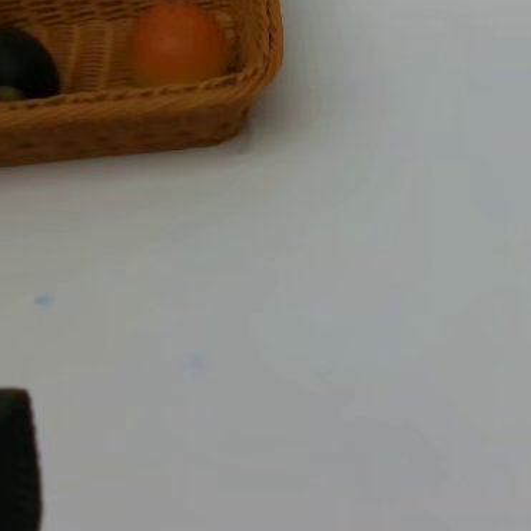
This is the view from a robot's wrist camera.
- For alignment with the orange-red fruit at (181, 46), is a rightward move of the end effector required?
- no
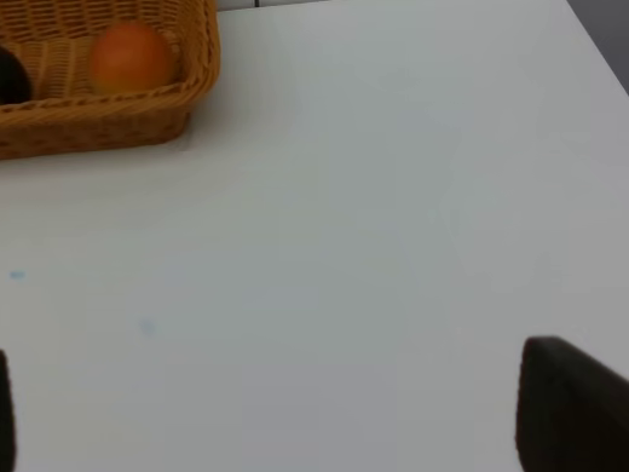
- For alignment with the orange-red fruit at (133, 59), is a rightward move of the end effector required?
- no
